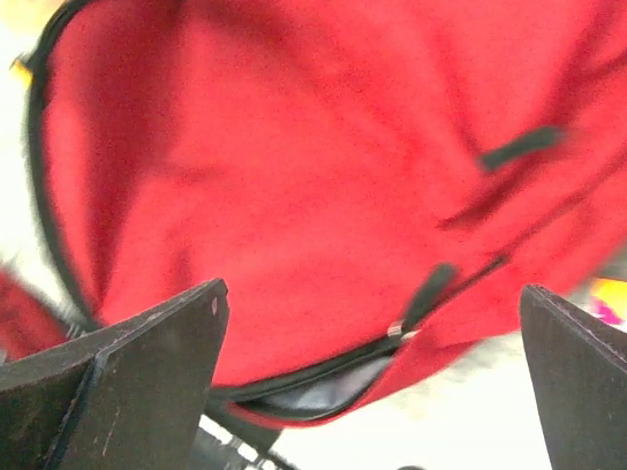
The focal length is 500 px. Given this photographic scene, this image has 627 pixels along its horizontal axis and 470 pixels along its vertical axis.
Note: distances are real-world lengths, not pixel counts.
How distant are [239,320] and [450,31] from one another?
0.20 m

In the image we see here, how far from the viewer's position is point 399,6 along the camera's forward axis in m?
0.27

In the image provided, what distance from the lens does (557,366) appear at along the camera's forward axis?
0.350 ft

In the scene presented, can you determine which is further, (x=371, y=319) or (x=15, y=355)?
(x=15, y=355)

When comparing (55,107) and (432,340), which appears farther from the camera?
(55,107)

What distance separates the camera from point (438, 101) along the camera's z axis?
27.1cm

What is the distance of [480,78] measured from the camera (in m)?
0.27

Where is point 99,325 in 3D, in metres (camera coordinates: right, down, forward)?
(-0.124, 0.053, 0.316)

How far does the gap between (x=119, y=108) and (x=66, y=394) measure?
26.4cm

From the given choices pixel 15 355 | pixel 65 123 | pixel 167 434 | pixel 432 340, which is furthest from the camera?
pixel 15 355

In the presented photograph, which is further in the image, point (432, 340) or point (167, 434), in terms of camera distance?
point (432, 340)

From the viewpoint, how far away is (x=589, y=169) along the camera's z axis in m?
0.26

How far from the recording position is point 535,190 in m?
0.28

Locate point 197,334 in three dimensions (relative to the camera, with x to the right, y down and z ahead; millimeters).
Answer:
(-29, 25, 133)

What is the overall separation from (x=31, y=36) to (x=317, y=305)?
382 millimetres

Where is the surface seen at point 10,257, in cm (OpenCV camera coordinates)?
(-26.4, 2.0, 48.5)

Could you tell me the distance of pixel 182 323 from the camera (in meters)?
0.12

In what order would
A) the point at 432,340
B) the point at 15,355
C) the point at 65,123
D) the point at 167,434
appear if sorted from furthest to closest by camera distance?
the point at 15,355 → the point at 65,123 → the point at 432,340 → the point at 167,434

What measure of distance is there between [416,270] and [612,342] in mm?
198

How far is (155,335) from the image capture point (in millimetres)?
110

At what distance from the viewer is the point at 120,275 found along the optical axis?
312mm

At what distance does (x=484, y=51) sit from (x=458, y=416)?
0.23 meters
